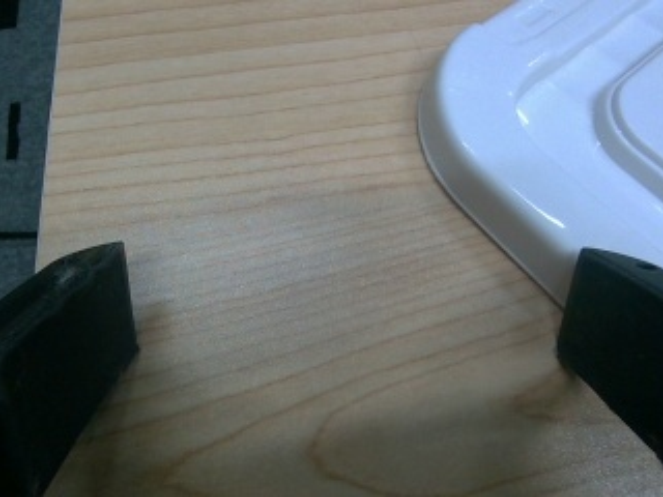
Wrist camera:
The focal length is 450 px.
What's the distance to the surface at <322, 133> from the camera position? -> roughly 12.4 cm
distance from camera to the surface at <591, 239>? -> roughly 9.9 cm
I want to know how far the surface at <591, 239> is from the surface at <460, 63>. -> roughly 5.4 cm
